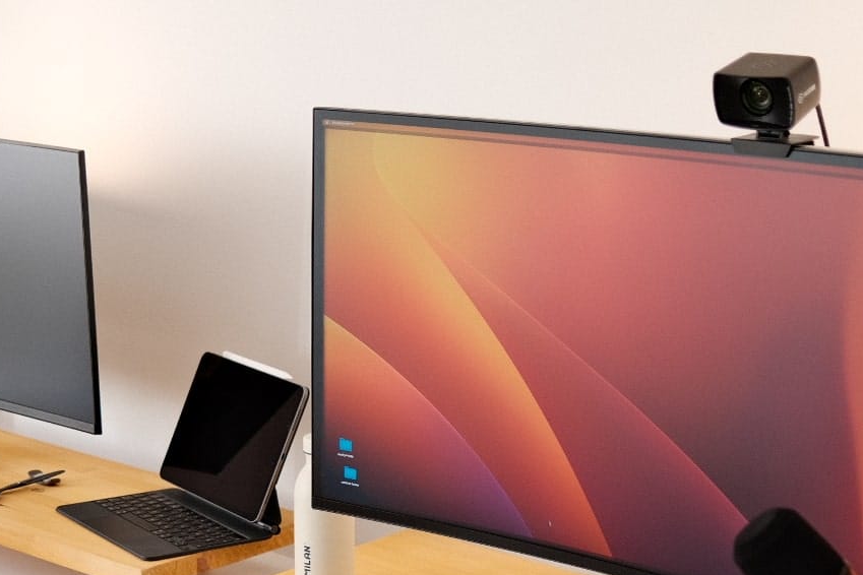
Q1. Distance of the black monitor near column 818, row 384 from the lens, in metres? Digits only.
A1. 2.3

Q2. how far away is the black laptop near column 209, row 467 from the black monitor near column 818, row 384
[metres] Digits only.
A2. 1.0

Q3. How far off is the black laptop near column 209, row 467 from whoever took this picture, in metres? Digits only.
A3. 3.1

